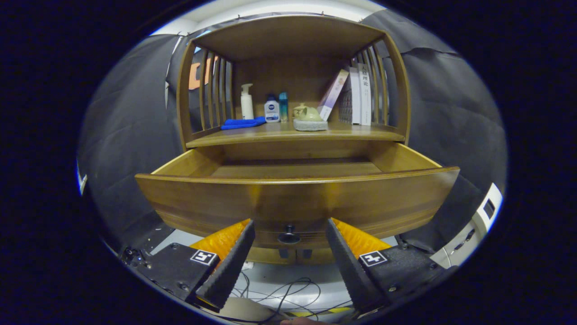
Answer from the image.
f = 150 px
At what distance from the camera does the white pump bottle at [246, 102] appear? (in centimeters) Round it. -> 49cm
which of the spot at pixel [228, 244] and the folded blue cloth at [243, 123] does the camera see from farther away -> The folded blue cloth at [243, 123]
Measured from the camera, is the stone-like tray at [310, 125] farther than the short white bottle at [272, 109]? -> No
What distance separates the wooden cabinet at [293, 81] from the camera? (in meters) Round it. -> 0.52m
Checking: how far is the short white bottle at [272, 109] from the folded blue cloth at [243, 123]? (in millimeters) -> 144mm
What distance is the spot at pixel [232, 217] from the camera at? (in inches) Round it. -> 6in
